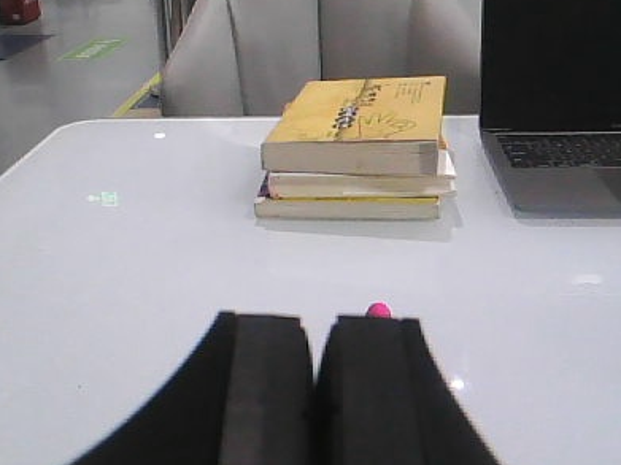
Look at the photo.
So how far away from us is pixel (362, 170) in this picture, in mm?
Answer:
Close to 633 millimetres.
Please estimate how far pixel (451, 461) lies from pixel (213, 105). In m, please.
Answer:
Roughly 1.050 metres in a straight line.
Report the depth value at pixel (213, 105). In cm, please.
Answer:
I'd say 110.2 centimetres.
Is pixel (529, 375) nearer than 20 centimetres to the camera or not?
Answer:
no
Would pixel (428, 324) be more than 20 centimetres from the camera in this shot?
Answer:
yes
